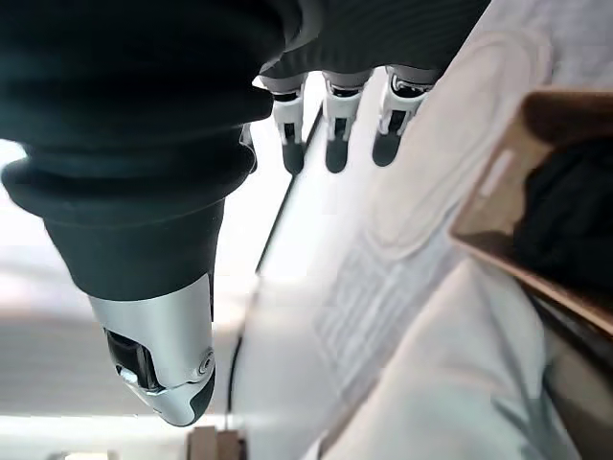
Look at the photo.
Question: Camera distance of the spot at (408, 307), in millimeters? Answer in a sentence.
Answer: The distance between the lens and the spot at (408, 307) is 957 mm.

Question: Camera distance of the spot at (469, 39), in millimeters? Answer in a sentence.
Answer: The distance between the lens and the spot at (469, 39) is 938 mm.

Question: Camera distance of the spot at (327, 273), in millimeters? Answer in a sentence.
Answer: The distance between the lens and the spot at (327, 273) is 1474 mm.

Question: Camera distance of the spot at (98, 70), in millimeters? Answer in a sentence.
Answer: The distance between the lens and the spot at (98, 70) is 40 mm.

Question: Camera distance of the spot at (462, 237), in millimeters? Answer in a sentence.
Answer: The distance between the lens and the spot at (462, 237) is 582 mm.

Question: Camera distance of the spot at (204, 247), in millimeters? Answer in a sentence.
Answer: The distance between the lens and the spot at (204, 247) is 62 mm.

Question: Quick one: depth of the spot at (133, 313), in millimeters? Answer in a sentence.
Answer: In camera coordinates, the spot at (133, 313) has a depth of 59 mm.

Question: If I drew a straight line from the spot at (469, 39) to the spot at (462, 237), how long would it be, in millimeters? Answer in a sentence.
Answer: In the real scene, the spot at (469, 39) and the spot at (462, 237) are separated by 754 mm, point to point.

